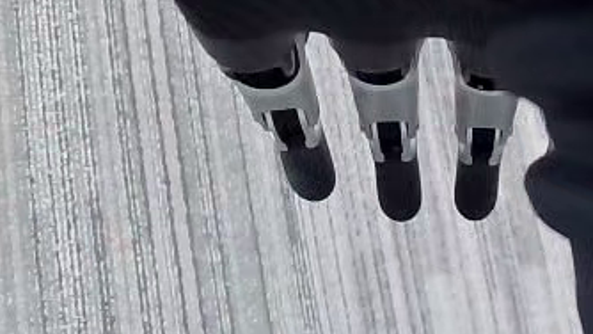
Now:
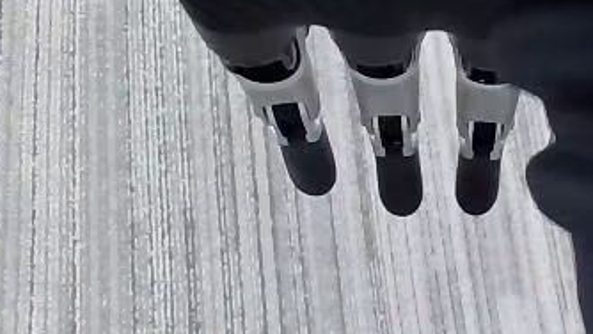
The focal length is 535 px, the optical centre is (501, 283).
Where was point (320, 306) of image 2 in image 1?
[242, 294]
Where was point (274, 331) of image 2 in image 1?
[194, 321]
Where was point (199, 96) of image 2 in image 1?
[100, 78]
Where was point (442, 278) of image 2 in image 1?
[368, 259]
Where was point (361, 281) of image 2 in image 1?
[284, 267]
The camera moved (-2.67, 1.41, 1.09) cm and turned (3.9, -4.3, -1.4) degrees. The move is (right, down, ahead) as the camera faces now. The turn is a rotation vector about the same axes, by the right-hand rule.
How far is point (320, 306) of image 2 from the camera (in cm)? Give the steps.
Match in image 1: (242, 294)
Lens distortion: small
Corrected for the turn = (242, 294) rotated by (-3.9, 4.3, 1.4) degrees = (289, 324)
Shift in x = 289 − 320 = -31 px
Pixels from centre = 289 − 501 = -212 px
Depth = (focal length × move right − pixels from centre × move ahead) ÷ shift = (535 × (-2.67) − (-212) × 1.09) ÷ (-31) = (-1428.45 − (-231.08)) ÷ (-31) = -1197.37 ÷ (-31) = 38.6 cm
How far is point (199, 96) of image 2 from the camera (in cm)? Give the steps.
Match in image 1: (100, 78)
Lens distortion: small
Corrected for the turn = (100, 78) rotated by (-3.9, 4.3, 1.4) degrees = (172, 119)
Shift in x = 172 − 199 = -27 px
Pixels from centre = 172 − 501 = -329 px
Depth = (focal length × move right − pixels from centre × move ahead) ÷ shift = (535 × (-2.67) − (-329) × 1.09) ÷ (-27) = (-1428.45 − (-358.61)) ÷ (-27) = -1069.84 ÷ (-27) = 39.6 cm
